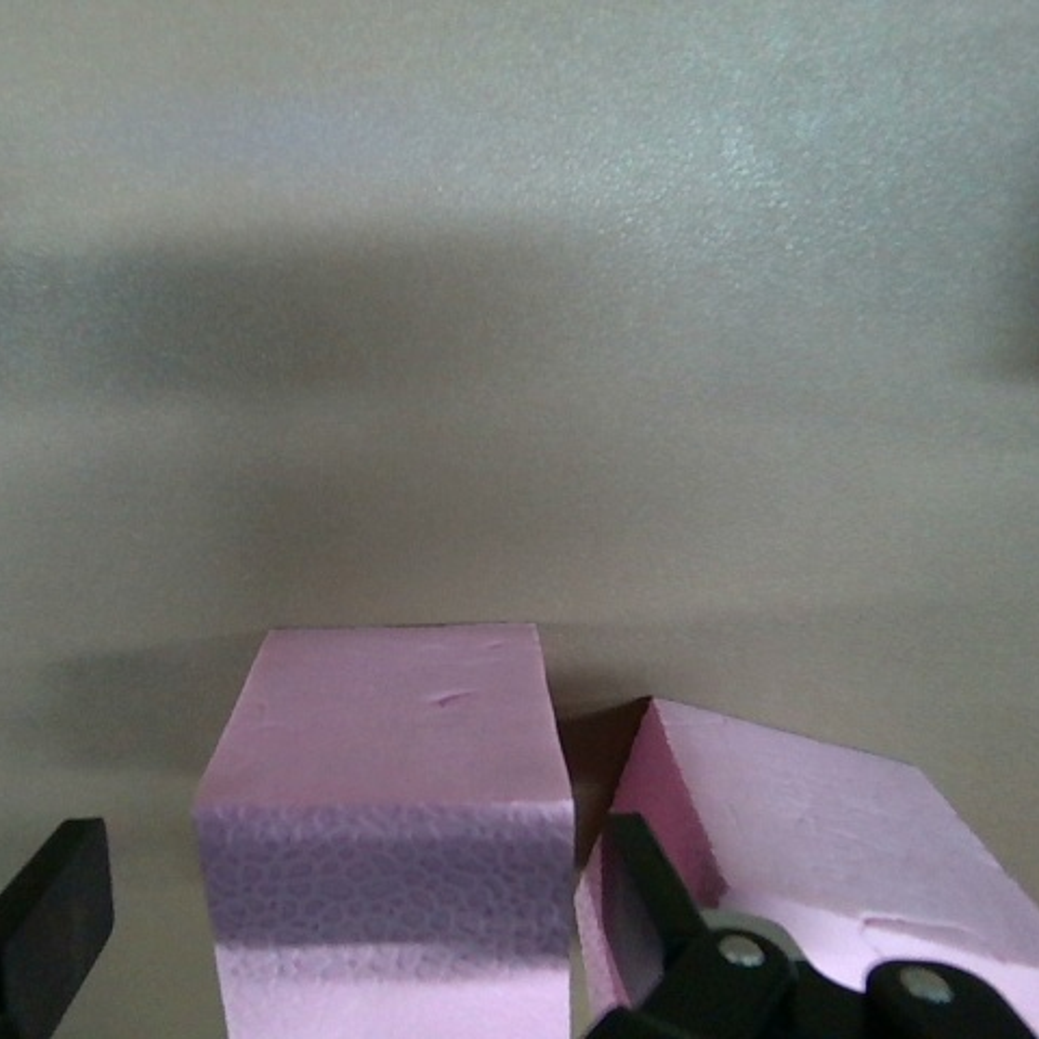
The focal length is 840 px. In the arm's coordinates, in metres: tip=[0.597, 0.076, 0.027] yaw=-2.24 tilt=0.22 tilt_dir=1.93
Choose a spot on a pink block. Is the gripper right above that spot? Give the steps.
Pink block: at (386, 817)
Spot straight below the gripper: (355, 827)
Offset right in the picture ~ 0.011 m
Offset up in the picture ~ 0.025 m
Picture right, in the arm's axes = (cos(yaw), sin(yaw)) = (cos(-2.24), sin(-2.24)) = (-0.620, -0.784)
Picture up, in the arm's axes = (-sin(yaw), cos(yaw)) = (0.784, -0.620)
Move = offset right * picture right + offset up * picture up = 0.011 * (-0.620, -0.784) + 0.025 * (0.784, -0.620) = (0.013, -0.024) m
Target = tip + move = (0.597, 0.076) + (0.013, -0.024) = (0.610, 0.052) m
Length of the move = sqrt(0.013**2 + (-0.024)**2) = 0.027 m
Lined up (within 0.02 m)? 0.027 >= 0.02, so no
